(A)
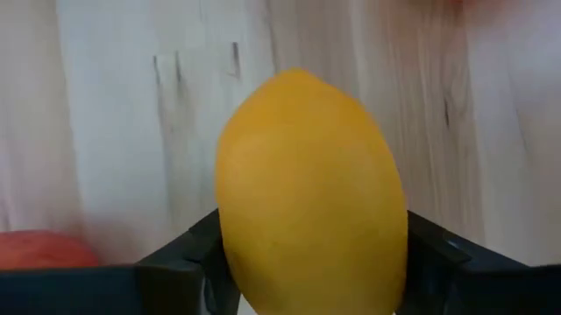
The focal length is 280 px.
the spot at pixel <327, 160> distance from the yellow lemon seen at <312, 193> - 0.3 inches
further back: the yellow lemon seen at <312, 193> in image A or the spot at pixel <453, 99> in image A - The spot at pixel <453, 99> in image A
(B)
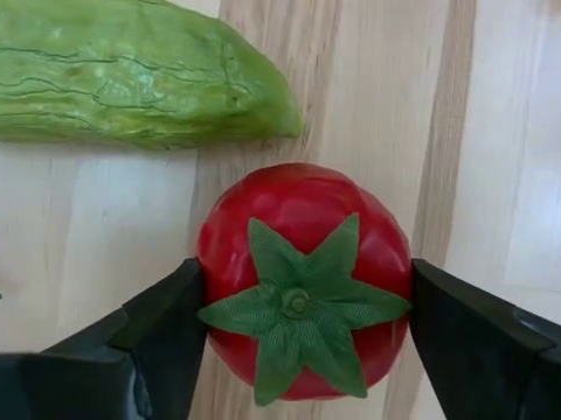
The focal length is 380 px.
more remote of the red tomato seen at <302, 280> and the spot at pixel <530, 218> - The spot at pixel <530, 218>
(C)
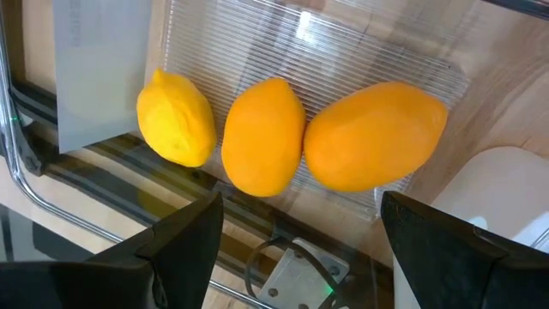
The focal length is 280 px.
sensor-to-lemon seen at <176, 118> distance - 7.1 inches
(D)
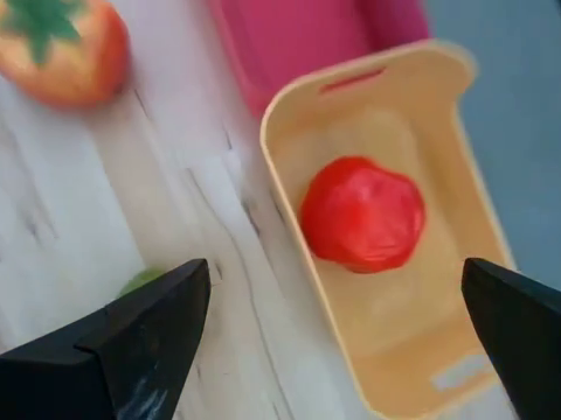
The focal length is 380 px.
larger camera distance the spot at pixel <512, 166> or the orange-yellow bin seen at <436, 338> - The spot at pixel <512, 166>
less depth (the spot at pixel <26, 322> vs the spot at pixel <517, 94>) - The spot at pixel <26, 322>
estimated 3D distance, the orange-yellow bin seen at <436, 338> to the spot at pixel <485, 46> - 53.6 inches
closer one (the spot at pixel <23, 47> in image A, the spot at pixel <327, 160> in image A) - The spot at pixel <327, 160> in image A
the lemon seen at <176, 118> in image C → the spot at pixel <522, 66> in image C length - 8.3 inches
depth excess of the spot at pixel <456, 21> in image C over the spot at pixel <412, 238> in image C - 2.9 inches
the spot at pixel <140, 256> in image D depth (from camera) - 10.3 inches
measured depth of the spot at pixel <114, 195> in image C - 10.2 inches
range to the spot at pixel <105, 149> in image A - 5.1 inches
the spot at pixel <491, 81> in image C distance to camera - 6.6 inches
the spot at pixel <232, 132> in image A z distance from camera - 2.9 inches
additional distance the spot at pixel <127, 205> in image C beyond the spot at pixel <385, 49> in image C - 3.3 inches
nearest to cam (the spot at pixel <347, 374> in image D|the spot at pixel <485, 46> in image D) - The spot at pixel <347, 374> in image D
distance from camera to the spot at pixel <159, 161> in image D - 10.6 inches
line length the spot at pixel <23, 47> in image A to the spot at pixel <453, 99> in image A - 7.6 inches
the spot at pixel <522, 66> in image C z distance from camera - 6.3 inches
